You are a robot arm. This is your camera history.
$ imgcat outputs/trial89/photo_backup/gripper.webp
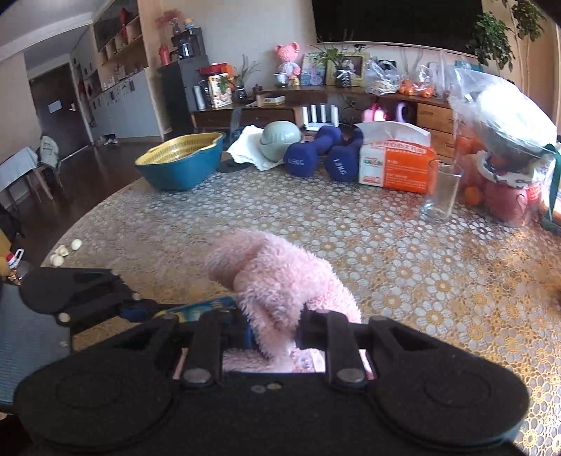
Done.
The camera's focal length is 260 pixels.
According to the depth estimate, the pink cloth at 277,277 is 0.11 m from the camera.
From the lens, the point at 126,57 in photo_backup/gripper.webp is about 2.53 m away.
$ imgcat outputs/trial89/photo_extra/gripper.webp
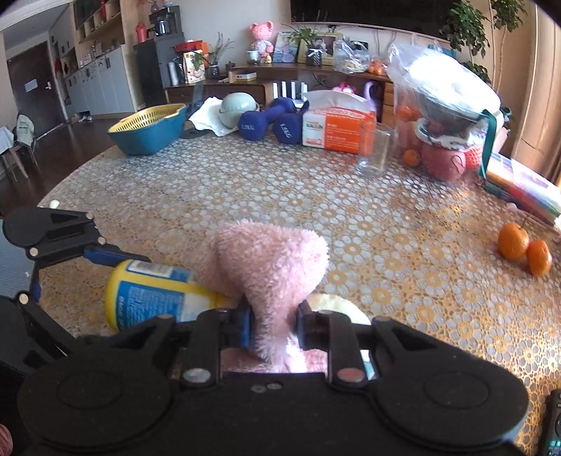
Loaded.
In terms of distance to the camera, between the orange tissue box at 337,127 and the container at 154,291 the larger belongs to the orange tissue box.
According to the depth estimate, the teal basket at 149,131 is 0.46 m from the camera.
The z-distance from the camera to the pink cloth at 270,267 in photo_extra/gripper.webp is 0.11 m.
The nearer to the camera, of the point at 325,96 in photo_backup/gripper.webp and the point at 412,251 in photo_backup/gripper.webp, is the point at 412,251 in photo_backup/gripper.webp.
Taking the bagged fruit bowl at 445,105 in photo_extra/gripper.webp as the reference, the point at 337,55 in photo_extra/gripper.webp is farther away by 0.98 m.
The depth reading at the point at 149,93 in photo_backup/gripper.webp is 2.49 m.
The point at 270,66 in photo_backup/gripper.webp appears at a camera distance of 1.90 m.
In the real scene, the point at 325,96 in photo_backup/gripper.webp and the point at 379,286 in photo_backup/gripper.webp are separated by 1.80 m, point to point.
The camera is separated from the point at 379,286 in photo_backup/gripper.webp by 0.26 m.
